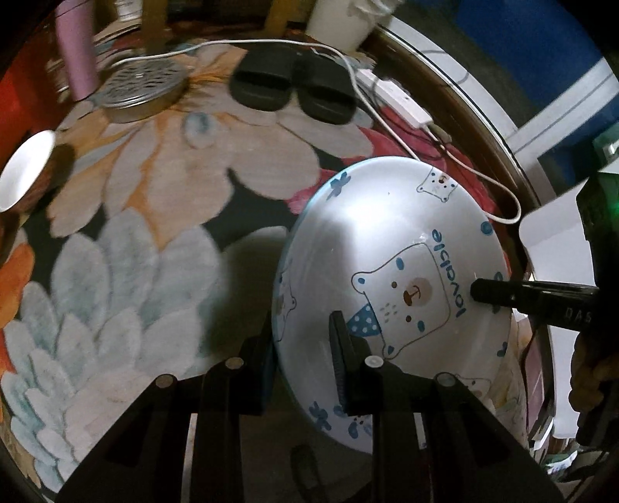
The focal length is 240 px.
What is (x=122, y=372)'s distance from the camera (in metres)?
0.140

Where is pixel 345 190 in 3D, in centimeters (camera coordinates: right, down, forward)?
(2.0, -3.7, 12.6)

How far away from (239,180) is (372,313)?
0.187 metres

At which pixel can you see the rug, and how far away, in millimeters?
(128, 247), 174 millimeters

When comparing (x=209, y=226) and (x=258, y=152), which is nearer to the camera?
(x=209, y=226)

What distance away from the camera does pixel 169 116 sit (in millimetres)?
230

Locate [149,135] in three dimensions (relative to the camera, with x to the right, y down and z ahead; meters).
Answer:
(-0.193, -0.148, 0.213)

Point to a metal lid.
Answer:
[142,85]

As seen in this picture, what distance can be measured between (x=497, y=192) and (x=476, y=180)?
8.7cm

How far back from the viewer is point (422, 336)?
14.4 centimetres

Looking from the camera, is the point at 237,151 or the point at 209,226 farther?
the point at 237,151

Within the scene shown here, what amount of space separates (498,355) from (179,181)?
1.075 ft

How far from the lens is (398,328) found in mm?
140

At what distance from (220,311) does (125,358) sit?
10.2 centimetres

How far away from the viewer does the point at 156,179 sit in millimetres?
202

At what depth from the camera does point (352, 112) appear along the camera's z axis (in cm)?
31.3

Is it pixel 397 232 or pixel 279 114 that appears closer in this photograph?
pixel 397 232

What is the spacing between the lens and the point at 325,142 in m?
0.295

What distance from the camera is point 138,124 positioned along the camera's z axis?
211 millimetres
